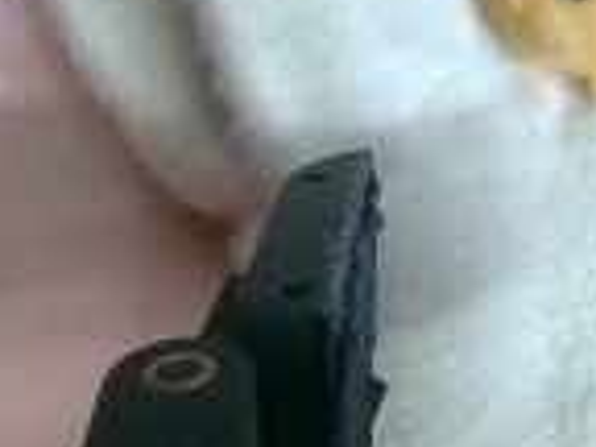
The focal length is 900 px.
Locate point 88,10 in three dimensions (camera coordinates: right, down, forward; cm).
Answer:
(-3.1, -3.3, 14.2)

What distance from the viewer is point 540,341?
5.36 inches

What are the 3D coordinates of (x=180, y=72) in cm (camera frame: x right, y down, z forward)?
(-1.7, -2.2, 13.5)

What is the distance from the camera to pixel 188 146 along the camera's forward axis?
5.33 inches

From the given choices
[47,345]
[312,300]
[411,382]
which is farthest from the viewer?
[47,345]

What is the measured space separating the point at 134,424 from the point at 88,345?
0.325 ft

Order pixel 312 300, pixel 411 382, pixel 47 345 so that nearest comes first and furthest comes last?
pixel 312 300
pixel 411 382
pixel 47 345

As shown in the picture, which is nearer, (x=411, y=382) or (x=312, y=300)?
(x=312, y=300)

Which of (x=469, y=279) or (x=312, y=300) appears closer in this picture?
(x=312, y=300)

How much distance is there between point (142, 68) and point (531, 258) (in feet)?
0.216

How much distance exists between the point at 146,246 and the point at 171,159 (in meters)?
0.032

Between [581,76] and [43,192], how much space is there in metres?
0.094

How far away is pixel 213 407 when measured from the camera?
0.067m

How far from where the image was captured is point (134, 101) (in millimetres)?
138

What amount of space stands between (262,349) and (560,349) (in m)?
0.077

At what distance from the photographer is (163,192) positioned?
16.7cm

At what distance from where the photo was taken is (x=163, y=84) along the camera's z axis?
136mm

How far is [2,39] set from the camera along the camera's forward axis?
0.162 meters

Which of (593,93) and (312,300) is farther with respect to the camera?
(593,93)

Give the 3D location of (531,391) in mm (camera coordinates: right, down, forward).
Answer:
(36, 26, 134)

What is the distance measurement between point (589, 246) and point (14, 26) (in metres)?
0.105

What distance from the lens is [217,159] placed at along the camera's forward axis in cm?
13.4

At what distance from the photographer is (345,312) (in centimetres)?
7.9
